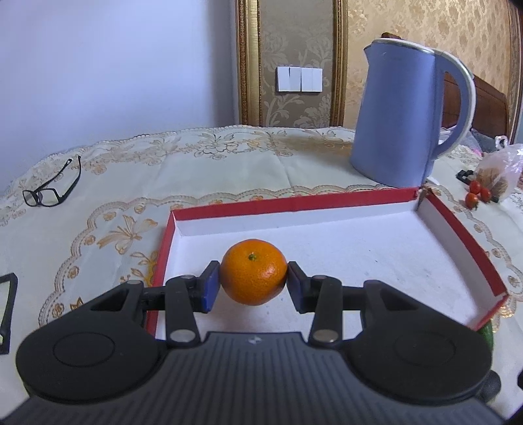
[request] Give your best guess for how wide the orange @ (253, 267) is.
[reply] 3.8 cm, roughly.
